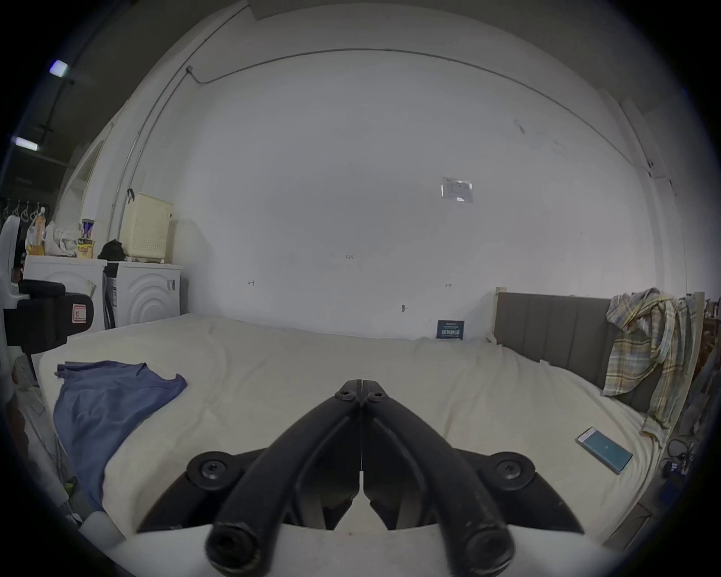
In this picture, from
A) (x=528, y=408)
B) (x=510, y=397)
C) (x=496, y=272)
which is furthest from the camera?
(x=496, y=272)

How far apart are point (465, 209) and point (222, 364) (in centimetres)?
150.8

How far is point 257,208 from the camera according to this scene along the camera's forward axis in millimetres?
1297

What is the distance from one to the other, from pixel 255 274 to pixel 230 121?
1512 mm

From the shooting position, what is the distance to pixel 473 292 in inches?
48.00

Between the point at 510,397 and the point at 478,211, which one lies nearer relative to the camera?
the point at 510,397

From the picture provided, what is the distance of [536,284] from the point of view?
1.187 metres

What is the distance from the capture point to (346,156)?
125.9 cm

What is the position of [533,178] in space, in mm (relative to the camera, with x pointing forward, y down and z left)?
(1178, -873, -1380)

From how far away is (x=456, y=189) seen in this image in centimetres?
122.2

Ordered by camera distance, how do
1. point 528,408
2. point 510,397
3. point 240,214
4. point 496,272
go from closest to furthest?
point 528,408
point 510,397
point 496,272
point 240,214

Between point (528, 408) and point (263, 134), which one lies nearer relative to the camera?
point (528, 408)

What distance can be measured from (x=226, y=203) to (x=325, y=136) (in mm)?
872

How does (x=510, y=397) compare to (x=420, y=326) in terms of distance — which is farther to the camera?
(x=420, y=326)

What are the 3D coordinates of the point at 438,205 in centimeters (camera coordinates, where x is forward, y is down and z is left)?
(123.1, -52.5, -49.6)

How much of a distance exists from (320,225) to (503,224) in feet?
4.039

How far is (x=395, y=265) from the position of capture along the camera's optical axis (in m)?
1.248

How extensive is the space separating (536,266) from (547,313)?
2.503 feet

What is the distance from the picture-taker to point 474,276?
1218 mm

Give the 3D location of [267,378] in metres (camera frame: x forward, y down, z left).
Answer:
(0.552, 0.263, 0.269)

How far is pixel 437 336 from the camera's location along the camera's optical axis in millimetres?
1233

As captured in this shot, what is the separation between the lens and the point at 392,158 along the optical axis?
1243 mm

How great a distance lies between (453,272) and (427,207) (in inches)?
17.09
